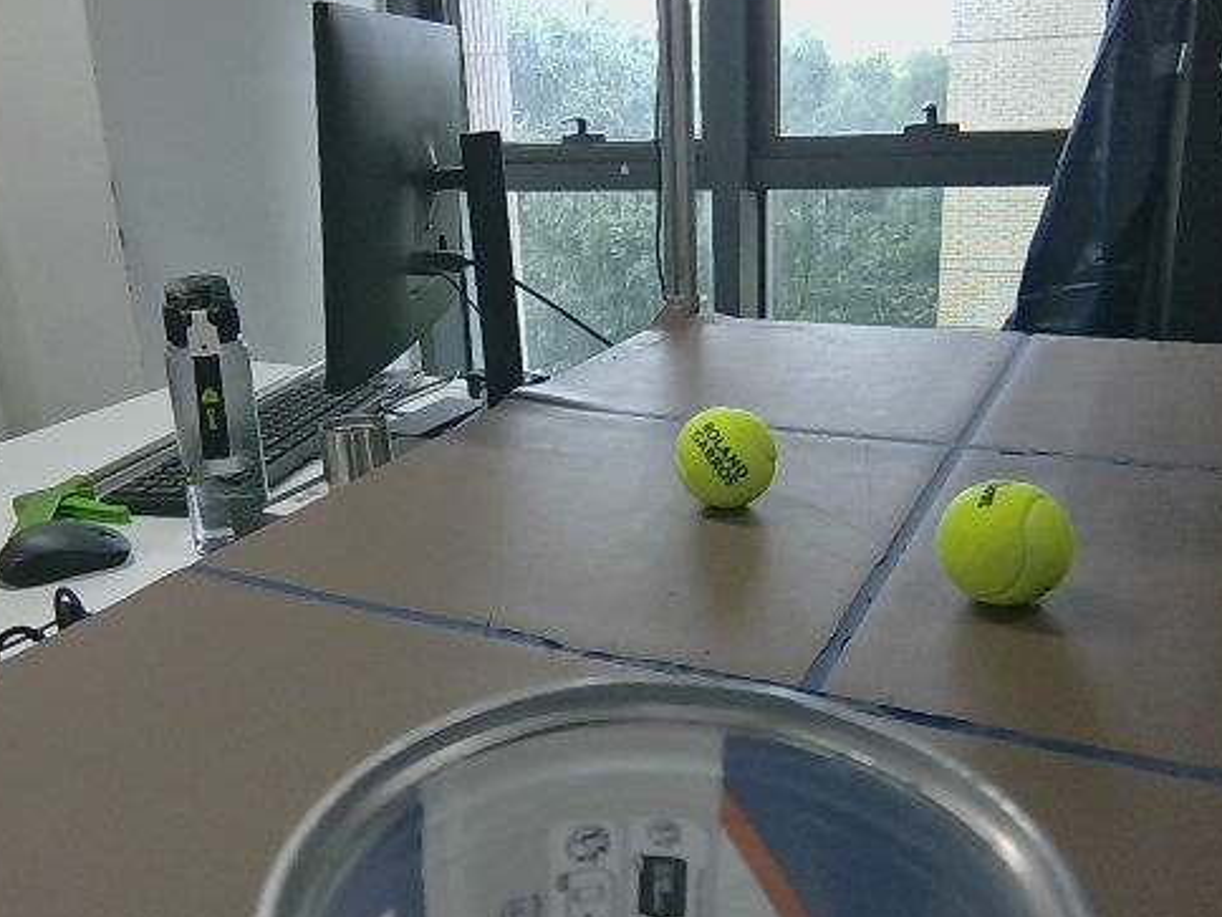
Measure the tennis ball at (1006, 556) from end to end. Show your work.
Actual size ~ 6.5 cm
Endpoints: (1006, 481), (1006, 605)
Size in the image = 605 - 481 = 124 px
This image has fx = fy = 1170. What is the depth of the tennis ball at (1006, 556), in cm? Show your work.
Distance = focal length * actual size / size in the image = 1170 * 6.5 / 124 = 61.3 cm
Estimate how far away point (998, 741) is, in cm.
50.7
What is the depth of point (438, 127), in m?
1.21
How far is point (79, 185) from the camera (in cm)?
221.2
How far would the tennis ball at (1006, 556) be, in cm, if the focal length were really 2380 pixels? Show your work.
Distance = focal length * actual size / size in the image = 2380 * 6.5 / 124 = 124.8 cm
